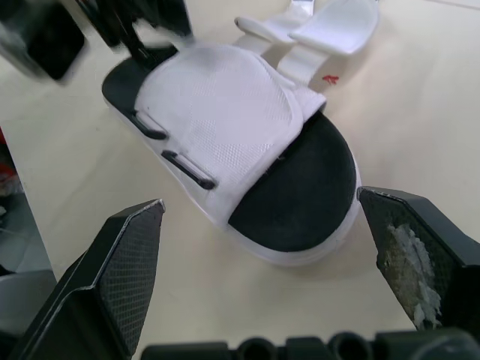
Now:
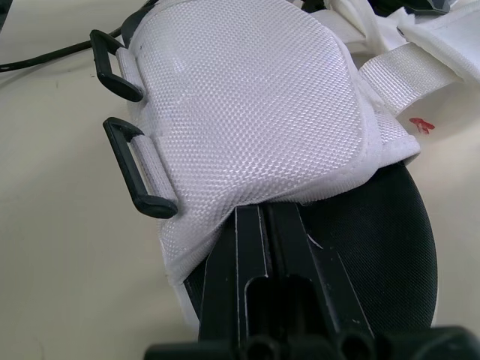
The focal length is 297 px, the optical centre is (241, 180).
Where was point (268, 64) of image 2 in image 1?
[232, 91]
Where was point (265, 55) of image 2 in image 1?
[228, 87]
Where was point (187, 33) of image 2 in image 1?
[181, 90]
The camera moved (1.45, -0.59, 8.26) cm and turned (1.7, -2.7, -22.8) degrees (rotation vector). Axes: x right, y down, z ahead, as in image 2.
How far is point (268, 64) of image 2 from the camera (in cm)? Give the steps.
In image 1: (232, 91)
Lens distortion: small
Corrected for the turn = (232, 91) rotated by (-1.7, 2.7, 22.8) degrees = (279, 106)
Parallax in y = 106 − 64 = 42 px
Pixels from centre = 106 − 180 = -74 px
Depth = (focal length × move down − pixels from centre × move ahead) ÷ parallax = (297 × (-0.59) − (-74) × 8.26) ÷ 42 = (-175.23 − (-611.24)) ÷ 42 = 436.01 ÷ 42 = 10.4 cm
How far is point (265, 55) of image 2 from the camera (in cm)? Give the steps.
In image 1: (228, 87)
Lens distortion: small
Corrected for the turn = (228, 87) rotated by (-1.7, 2.7, 22.8) degrees = (277, 101)
Parallax in y = 101 − 55 = 46 px
Pixels from centre = 101 − 180 = -79 px
Depth = (focal length × move down − pixels from centre × move ahead) ÷ parallax = (297 × (-0.59) − (-79) × 8.26) ÷ 46 = (-175.23 − (-652.54)) ÷ 46 = 477.31 ÷ 46 = 10.4 cm
